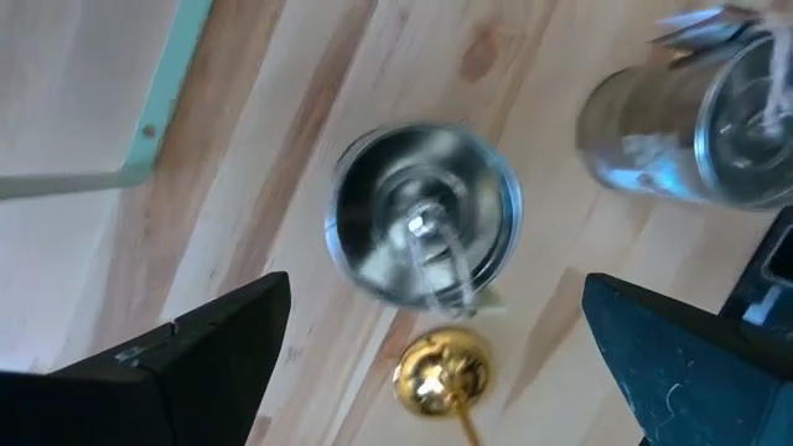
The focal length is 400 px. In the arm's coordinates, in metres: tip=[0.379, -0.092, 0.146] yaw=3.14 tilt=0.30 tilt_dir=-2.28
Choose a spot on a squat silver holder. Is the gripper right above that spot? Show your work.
Squat silver holder: pixel (421, 229)
Spot straight below the gripper: (399, 258)
Gap right in the picture ≈ 0.009 m
Gap up in the picture ≈ 0.011 m
Picture right, in the arm's axes = (cos(yaw), sin(yaw)) = (cos(3.14), sin(3.14)) = (-1.000, 0.002)
Picture up, in the arm's axes = (-sin(yaw), cos(yaw)) = (-0.002, -1.000)
Move = gap right × picture right + gap up × picture up = 0.009 × (-1.000, 0.002) + 0.011 × (-0.002, -1.000) = (-0.009, -0.011) m
New position = tip + move = (0.379, -0.092) + (-0.009, -0.011) = (0.370, -0.103) m
Distance to move = √((-0.009)² + (-0.011)²) = 0.014 m
Lined up (within 0.02 m)? 0.014 < 0.02, so yes
